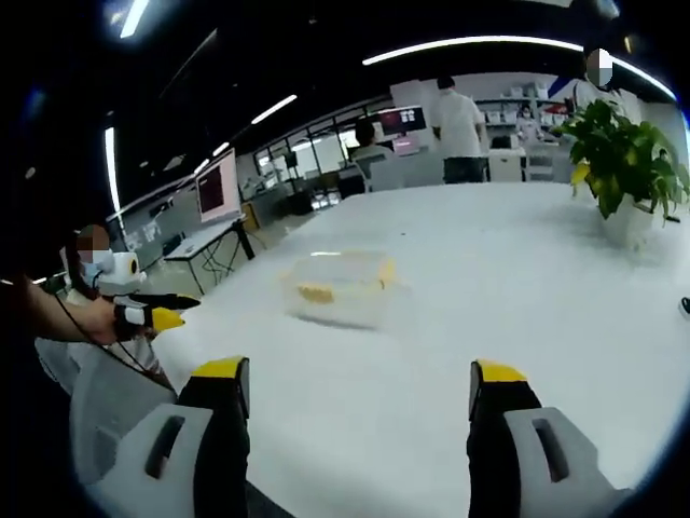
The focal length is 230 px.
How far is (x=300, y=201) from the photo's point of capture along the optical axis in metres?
4.96

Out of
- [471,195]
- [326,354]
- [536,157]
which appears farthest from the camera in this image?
[536,157]

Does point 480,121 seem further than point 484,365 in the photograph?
Yes

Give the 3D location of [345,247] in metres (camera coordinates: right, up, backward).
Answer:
(-0.022, 0.040, -0.614)

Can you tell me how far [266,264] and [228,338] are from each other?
32.0 cm

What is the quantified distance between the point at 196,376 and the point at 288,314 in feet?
1.10

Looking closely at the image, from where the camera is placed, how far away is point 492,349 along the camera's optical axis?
0.730 feet

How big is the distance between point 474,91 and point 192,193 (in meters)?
6.95

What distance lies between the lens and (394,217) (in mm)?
740

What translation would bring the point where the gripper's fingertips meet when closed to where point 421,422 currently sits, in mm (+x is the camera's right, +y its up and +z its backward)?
(54, -100, -48)

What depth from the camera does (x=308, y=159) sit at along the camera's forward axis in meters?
5.11

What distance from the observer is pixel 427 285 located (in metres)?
0.37

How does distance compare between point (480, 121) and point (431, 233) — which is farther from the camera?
point (480, 121)

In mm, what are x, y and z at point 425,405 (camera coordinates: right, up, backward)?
(73, -145, -192)

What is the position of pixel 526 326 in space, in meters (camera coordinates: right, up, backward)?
(0.225, -0.083, -0.227)

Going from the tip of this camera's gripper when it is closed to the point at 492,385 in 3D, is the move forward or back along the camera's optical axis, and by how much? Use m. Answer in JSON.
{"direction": "back", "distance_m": 0.054}

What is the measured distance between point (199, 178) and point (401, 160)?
3.910ft

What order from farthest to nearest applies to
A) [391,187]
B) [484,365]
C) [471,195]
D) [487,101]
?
[487,101] → [391,187] → [471,195] → [484,365]

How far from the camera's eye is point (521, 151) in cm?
203.4

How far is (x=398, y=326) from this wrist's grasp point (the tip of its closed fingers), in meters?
0.19

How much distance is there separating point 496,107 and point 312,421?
20.315ft

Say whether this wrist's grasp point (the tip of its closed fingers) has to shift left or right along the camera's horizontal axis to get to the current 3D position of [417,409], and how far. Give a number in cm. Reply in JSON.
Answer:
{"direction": "right", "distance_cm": 5.3}

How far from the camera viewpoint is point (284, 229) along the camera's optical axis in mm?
4261

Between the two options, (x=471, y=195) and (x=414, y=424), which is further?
(x=471, y=195)

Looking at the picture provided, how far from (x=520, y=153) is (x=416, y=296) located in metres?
2.94

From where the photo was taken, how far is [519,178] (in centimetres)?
218.6

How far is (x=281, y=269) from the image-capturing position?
59.7cm
